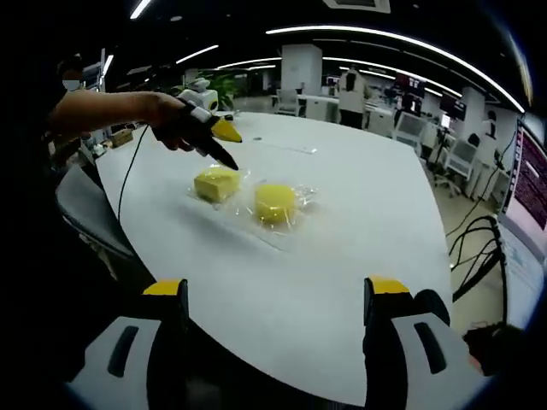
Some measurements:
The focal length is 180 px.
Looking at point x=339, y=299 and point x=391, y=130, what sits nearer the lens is point x=339, y=299.
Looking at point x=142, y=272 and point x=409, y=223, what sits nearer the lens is point x=142, y=272.
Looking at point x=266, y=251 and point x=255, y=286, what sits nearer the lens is point x=255, y=286.
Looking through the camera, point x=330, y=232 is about 31.0 cm away.
